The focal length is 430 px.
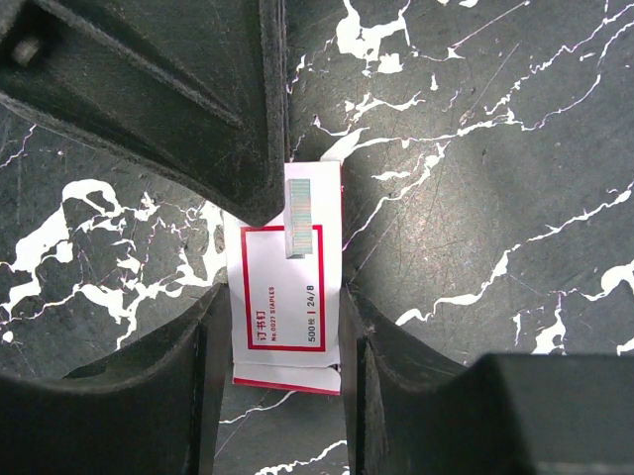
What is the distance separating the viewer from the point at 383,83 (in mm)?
141

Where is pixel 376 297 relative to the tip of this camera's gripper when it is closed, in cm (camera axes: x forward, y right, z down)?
(0.4, 3.2, 0.2)

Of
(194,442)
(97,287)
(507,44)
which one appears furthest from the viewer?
(97,287)

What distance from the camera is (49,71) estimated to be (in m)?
0.090

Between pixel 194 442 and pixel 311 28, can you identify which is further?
pixel 311 28

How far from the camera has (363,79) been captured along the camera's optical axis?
14.1 centimetres

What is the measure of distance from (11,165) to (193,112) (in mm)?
93

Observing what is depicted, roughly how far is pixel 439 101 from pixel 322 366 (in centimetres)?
9.7

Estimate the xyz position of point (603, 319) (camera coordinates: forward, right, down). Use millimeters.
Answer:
(149, 99, 28)

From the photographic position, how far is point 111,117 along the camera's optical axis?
0.100 meters

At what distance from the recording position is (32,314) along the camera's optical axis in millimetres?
161

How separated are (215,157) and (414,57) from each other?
73 millimetres

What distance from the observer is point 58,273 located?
15.8 cm

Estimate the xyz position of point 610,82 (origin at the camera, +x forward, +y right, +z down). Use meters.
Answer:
(0.137, 0.093, -0.049)

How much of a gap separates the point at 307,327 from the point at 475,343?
0.199ft

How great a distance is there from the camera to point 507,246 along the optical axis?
14.7 cm

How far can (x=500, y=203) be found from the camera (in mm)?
145

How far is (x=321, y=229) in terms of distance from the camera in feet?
0.453

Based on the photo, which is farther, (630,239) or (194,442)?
(630,239)

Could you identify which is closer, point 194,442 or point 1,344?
point 194,442

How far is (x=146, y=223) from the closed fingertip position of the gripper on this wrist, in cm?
5.6

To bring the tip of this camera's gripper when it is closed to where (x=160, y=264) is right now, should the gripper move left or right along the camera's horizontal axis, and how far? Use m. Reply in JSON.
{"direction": "left", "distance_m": 0.046}

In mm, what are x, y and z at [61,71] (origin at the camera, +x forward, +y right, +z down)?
(91, -55, -36)

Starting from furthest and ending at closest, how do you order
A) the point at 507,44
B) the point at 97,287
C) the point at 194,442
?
the point at 97,287 > the point at 507,44 > the point at 194,442

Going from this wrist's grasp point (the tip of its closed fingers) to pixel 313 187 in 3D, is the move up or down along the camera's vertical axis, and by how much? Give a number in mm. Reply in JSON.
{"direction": "up", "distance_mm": 35}

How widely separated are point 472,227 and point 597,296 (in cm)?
5.0

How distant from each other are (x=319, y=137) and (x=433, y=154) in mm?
38
